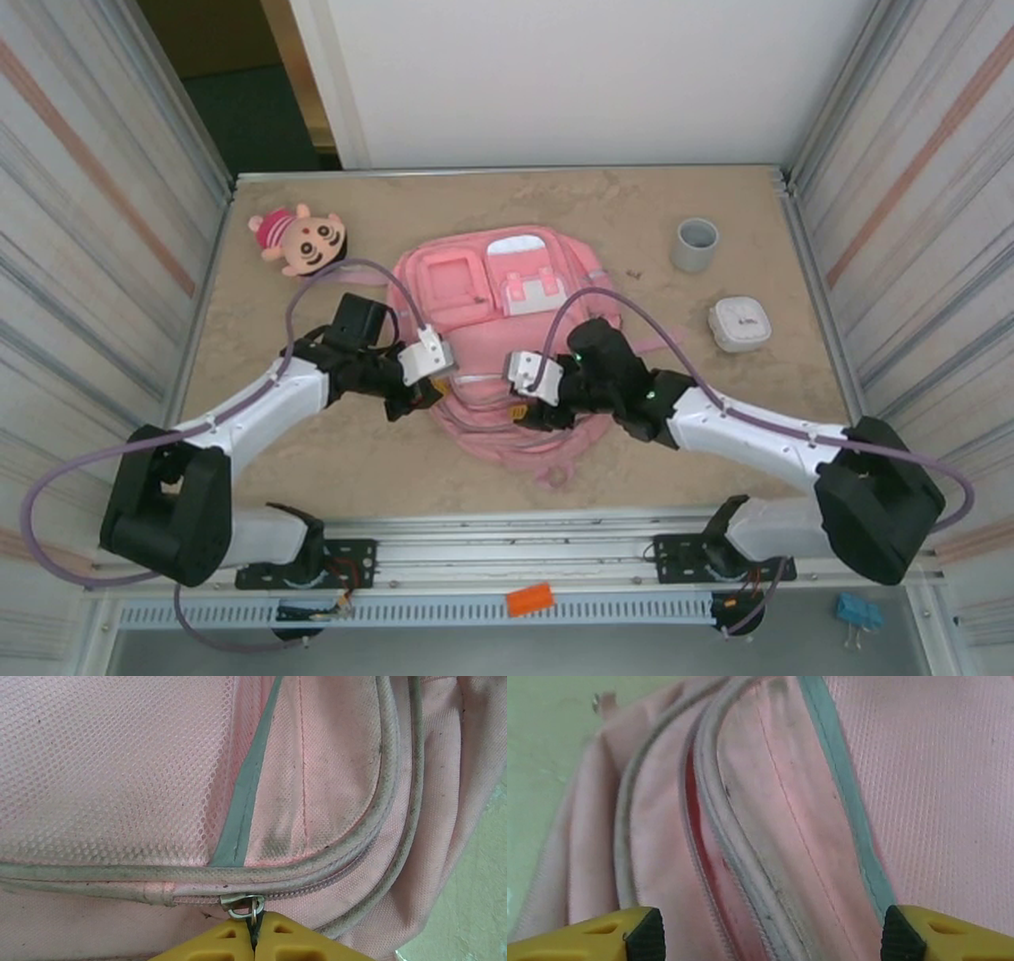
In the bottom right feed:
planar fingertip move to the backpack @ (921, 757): 56 mm right and 1 mm up.
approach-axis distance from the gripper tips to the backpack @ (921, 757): 88 mm.
